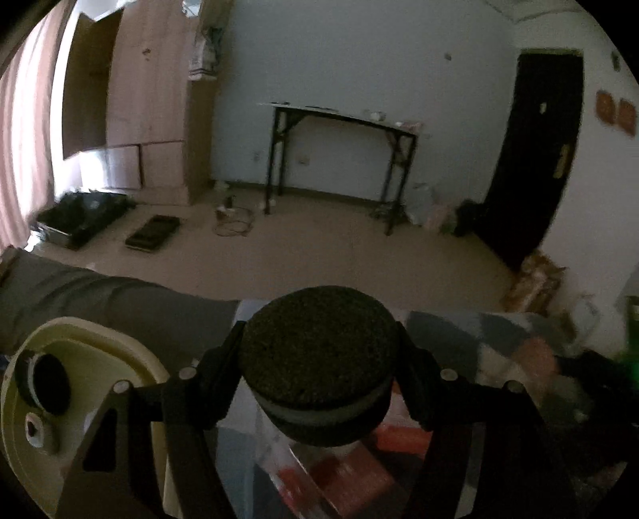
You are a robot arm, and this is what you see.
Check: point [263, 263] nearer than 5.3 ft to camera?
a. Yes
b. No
a.
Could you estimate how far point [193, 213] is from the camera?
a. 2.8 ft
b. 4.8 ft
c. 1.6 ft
b.
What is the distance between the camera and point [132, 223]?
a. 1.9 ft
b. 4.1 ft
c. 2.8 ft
b.
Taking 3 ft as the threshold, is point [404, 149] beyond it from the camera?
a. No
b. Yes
b.
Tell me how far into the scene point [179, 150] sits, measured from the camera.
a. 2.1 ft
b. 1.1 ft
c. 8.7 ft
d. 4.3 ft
d.
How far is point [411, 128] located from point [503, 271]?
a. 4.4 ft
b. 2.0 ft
a.
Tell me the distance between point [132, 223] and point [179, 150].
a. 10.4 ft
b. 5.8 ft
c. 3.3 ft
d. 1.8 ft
d.
